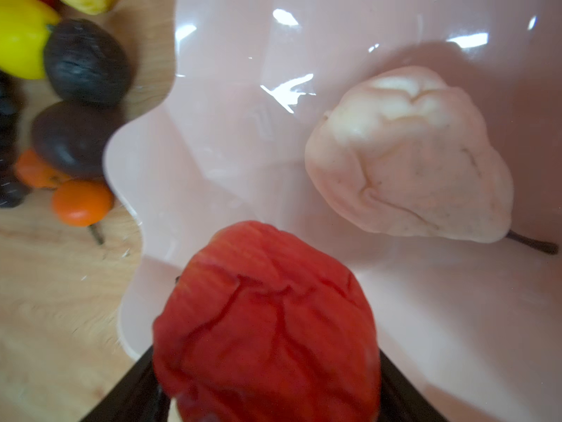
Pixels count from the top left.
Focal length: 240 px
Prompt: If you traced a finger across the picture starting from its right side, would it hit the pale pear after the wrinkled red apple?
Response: No

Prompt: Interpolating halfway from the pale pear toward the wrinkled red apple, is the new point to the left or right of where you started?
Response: Left

